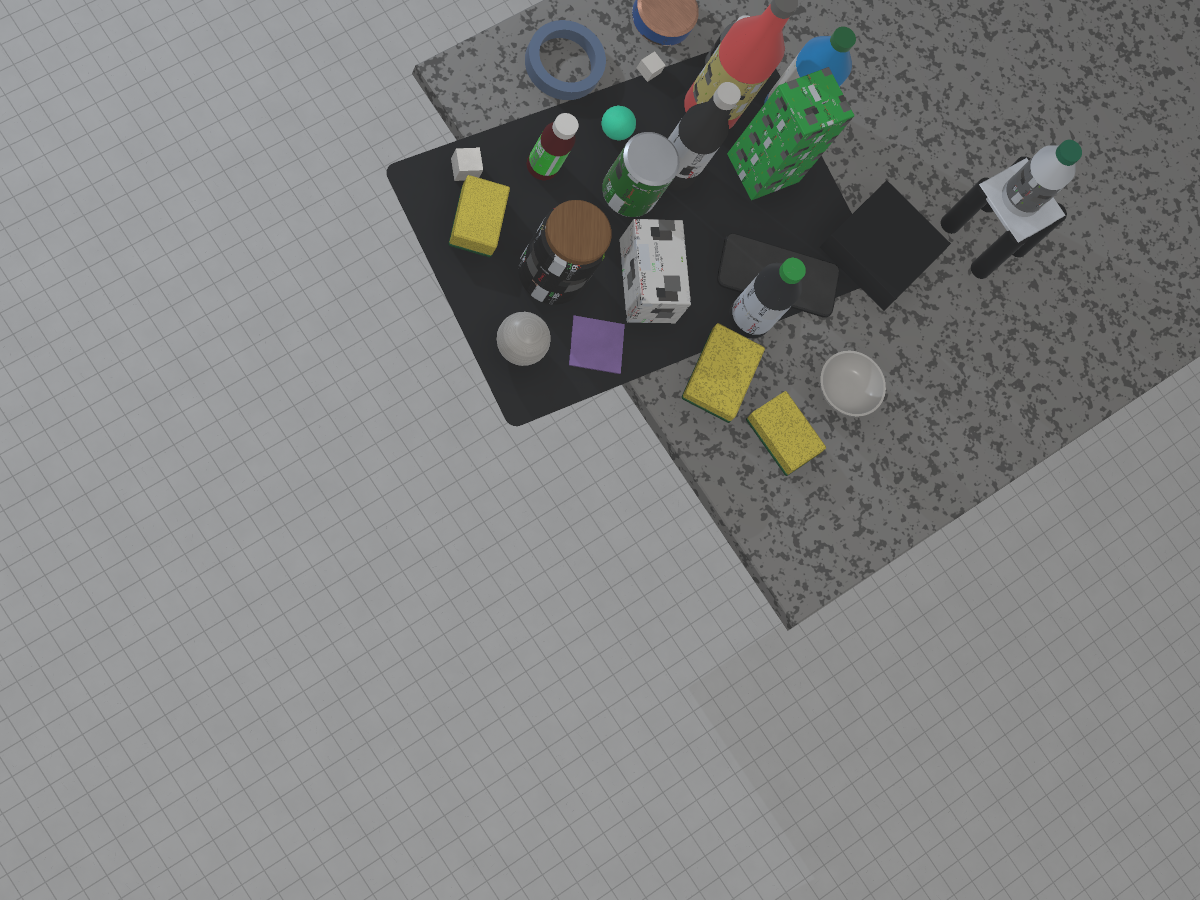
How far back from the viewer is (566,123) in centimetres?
304.2

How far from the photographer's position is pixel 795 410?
3.12 metres

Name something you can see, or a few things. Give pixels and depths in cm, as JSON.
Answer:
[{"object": "cube", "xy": [466, 163], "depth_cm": 309.5}]

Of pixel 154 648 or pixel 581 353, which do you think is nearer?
pixel 581 353

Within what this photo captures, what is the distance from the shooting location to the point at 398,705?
3.68 metres

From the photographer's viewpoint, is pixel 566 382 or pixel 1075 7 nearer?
pixel 566 382

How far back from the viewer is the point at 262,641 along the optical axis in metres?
3.65

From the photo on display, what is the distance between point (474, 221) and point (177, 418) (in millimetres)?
849

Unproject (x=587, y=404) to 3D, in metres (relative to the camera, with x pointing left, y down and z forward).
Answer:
(0.020, -0.073, 3.907)

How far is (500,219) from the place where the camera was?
10.100 ft

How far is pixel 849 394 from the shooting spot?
317.1 centimetres

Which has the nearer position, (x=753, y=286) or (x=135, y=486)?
(x=753, y=286)

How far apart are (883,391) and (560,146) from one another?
0.53m

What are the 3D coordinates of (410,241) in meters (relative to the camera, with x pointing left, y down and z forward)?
(0.303, -0.334, 3.912)

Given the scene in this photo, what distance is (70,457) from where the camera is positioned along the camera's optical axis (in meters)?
3.66

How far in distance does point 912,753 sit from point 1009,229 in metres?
1.04

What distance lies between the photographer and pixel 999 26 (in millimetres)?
3412

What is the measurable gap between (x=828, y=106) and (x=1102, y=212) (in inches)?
20.56
